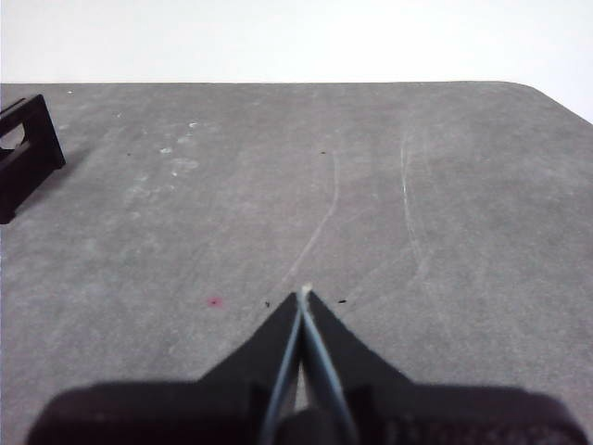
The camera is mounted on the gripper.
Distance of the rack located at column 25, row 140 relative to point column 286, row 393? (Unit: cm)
Approx. 43.4 centimetres.
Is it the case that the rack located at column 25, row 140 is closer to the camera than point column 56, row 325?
No.
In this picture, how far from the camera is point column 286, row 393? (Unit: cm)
Approx. 9.6 centimetres.
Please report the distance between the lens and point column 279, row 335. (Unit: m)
Approx. 0.097 metres.
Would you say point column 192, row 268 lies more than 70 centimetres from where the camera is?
No.
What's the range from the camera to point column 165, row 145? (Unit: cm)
Approx. 50.5 centimetres.
